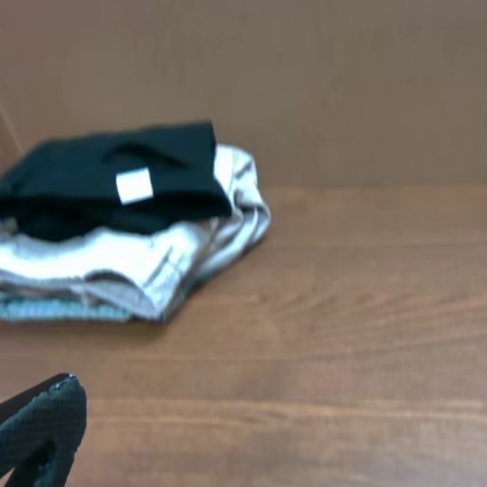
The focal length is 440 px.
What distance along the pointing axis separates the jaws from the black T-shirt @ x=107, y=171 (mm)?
291 millimeters
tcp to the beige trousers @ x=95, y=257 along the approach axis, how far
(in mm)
228 millimeters
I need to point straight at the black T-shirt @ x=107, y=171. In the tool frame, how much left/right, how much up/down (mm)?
Left 162 millimeters and down 36 millimeters
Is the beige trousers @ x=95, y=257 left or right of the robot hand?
Left
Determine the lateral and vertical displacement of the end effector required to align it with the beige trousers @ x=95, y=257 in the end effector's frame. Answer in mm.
Left 156 millimeters and down 86 millimeters
